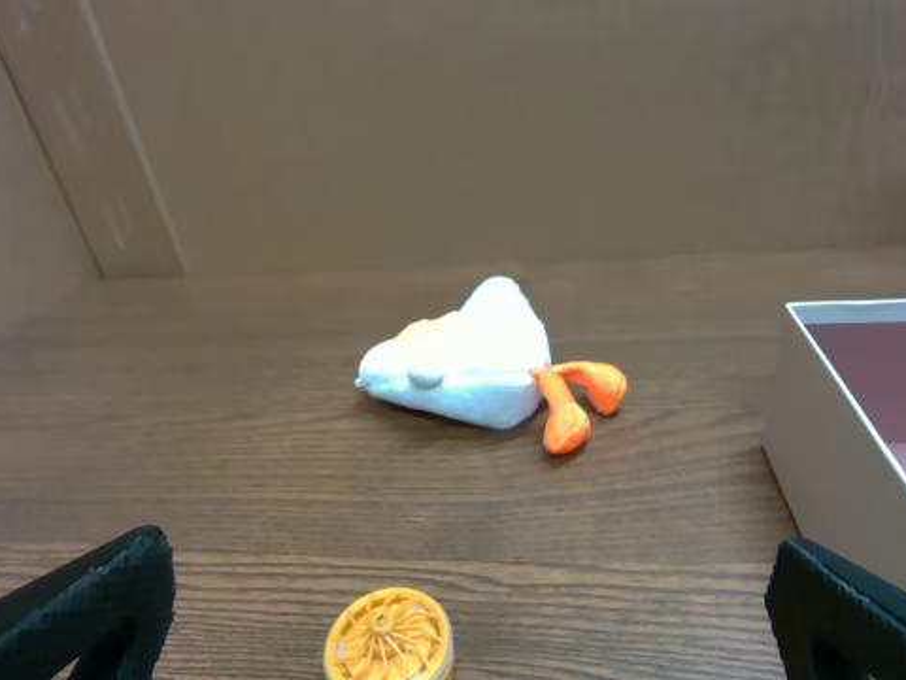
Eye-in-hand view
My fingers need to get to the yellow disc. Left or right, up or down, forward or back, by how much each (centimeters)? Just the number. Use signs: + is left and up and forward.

[+3.4, -14.1, +9.9]

